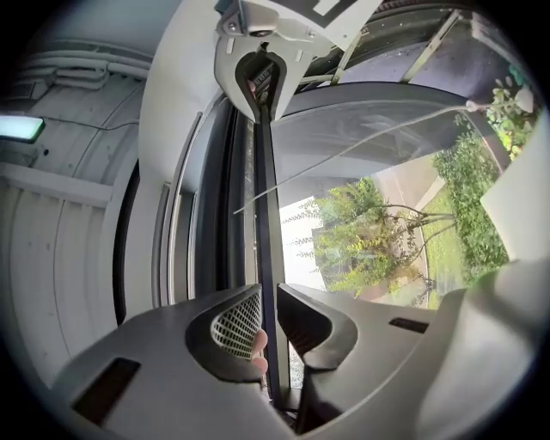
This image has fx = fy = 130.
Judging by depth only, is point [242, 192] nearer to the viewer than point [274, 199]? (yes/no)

yes

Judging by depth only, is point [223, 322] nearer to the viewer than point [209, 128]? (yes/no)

yes

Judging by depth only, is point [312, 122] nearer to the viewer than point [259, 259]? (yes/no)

no

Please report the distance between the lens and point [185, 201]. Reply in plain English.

Point [185, 201] sits about 0.739 m away.

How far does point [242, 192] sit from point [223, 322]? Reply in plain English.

About 0.168 m, straight-line.

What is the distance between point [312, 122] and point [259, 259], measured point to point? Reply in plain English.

Estimated: 0.350 m.

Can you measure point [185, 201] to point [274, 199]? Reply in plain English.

I'd say 0.768 m.

